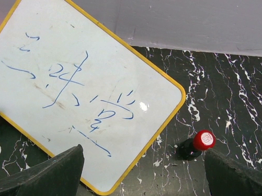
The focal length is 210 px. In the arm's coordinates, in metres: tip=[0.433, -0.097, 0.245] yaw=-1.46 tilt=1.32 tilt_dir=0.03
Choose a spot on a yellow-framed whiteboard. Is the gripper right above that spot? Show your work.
Yellow-framed whiteboard: pixel (76, 89)
Where the gripper would land: (110, 189)
Error right in the picture: about -0.067 m
Error up in the picture: about 0.137 m
Picture right, in the arm's axes = (cos(yaw), sin(yaw)) = (cos(-1.46), sin(-1.46)) = (0.111, -0.994)
Picture up, in the arm's axes = (-sin(yaw), cos(yaw)) = (0.994, 0.111)
Move = error right * picture right + error up * picture up = -0.067 * (0.111, -0.994) + 0.137 * (0.994, 0.111) = (0.129, 0.082) m
Goal = tip + move = (0.433, -0.097) + (0.129, 0.082) = (0.562, -0.015) m
Distance to move = sqrt(0.129^2 + 0.082^2) = 0.153 m
Lined up (within 0.02 m)? 0.153 >= 0.02, so no
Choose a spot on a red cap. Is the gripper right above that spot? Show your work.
Red cap: pixel (206, 139)
Where the gripper would land: (110, 189)
Error right in the picture: about 0.153 m
Error up in the picture: about 0.084 m
Picture right, in the arm's axes = (cos(yaw), sin(yaw)) = (cos(-1.46), sin(-1.46)) = (0.111, -0.994)
Picture up, in the arm's axes = (-sin(yaw), cos(yaw)) = (0.994, 0.111)
Move = error right * picture right + error up * picture up = 0.153 * (0.111, -0.994) + 0.084 * (0.994, 0.111) = (0.100, -0.143) m
Goal = tip + move = (0.433, -0.097) + (0.100, -0.143) = (0.533, -0.240) m
Distance to move = sqrt(0.100^2 + (-0.143)^2) = 0.174 m
Lined up (within 0.02 m)? 0.174 >= 0.02, so no
